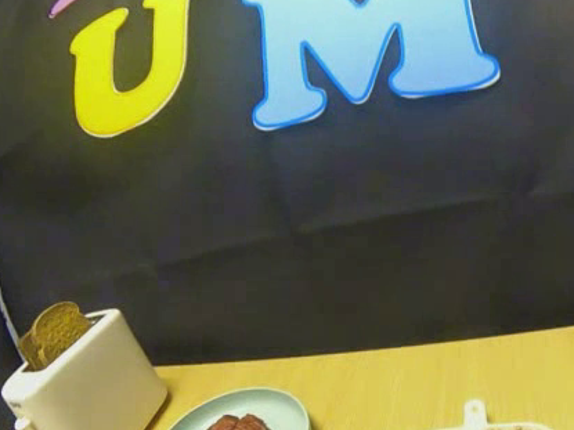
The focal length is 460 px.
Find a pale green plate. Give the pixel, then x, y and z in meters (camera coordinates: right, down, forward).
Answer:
(288,423), at (-0.017, 0.252, 0.447)

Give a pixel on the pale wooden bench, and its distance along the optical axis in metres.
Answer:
(512, 376), 0.389 metres

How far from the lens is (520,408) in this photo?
33.6 centimetres

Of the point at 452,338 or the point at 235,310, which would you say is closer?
the point at 452,338

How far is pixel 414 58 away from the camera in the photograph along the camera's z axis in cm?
54.4

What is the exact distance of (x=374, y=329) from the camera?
626 millimetres

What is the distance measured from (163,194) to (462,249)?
0.508 m

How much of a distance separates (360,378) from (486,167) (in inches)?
13.31

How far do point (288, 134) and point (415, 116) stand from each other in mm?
187

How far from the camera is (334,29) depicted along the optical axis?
1.934ft

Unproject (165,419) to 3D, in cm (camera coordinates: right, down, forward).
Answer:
(-20.9, 30.0, 57.1)

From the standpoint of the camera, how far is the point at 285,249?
2.207 feet

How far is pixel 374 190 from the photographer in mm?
590

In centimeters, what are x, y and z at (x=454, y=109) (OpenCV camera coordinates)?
(19.9, -15.7, 52.7)

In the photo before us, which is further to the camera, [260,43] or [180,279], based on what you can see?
[180,279]

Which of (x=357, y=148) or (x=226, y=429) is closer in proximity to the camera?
(x=226, y=429)

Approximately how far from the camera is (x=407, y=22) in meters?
0.543

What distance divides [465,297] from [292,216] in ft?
0.932

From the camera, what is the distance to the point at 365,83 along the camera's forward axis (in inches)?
22.78
